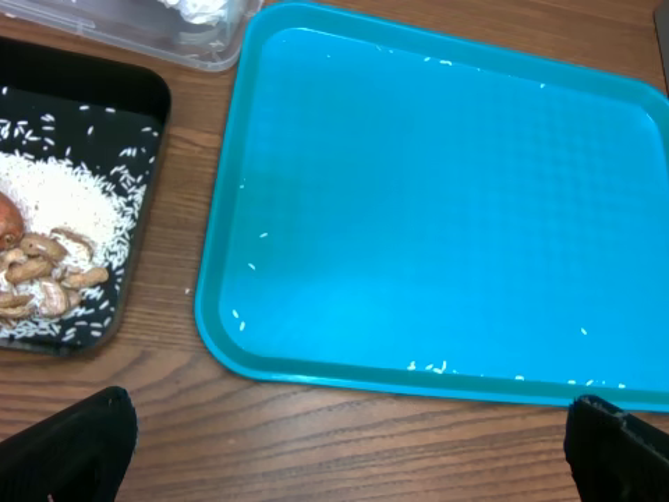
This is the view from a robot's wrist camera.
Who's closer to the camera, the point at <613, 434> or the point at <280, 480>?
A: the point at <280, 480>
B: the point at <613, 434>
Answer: B
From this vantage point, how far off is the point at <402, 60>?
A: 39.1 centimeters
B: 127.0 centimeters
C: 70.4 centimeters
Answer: A
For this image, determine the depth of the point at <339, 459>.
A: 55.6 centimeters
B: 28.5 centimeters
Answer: B
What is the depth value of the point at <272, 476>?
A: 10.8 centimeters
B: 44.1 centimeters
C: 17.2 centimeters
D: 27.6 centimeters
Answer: D
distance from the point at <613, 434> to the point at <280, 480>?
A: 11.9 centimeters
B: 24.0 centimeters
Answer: B
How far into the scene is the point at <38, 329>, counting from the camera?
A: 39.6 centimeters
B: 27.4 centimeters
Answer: B
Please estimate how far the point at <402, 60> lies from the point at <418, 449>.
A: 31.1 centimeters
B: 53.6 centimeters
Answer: A
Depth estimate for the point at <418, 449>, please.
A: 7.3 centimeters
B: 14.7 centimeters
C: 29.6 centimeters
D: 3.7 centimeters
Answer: C
